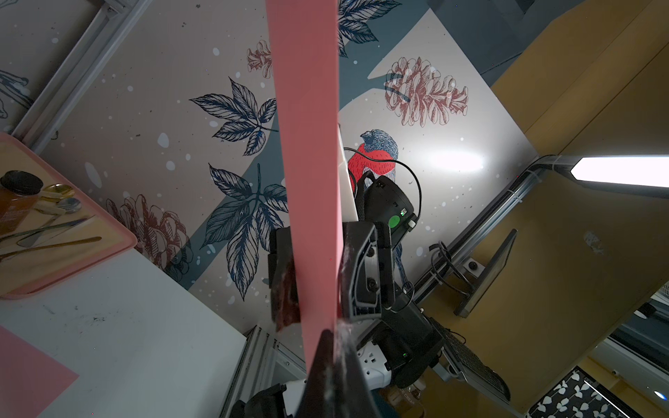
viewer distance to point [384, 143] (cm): 65.0
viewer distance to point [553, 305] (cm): 83.3
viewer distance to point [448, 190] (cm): 68.6
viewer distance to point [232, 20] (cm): 57.1
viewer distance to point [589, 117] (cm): 76.5
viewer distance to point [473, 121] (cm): 65.4
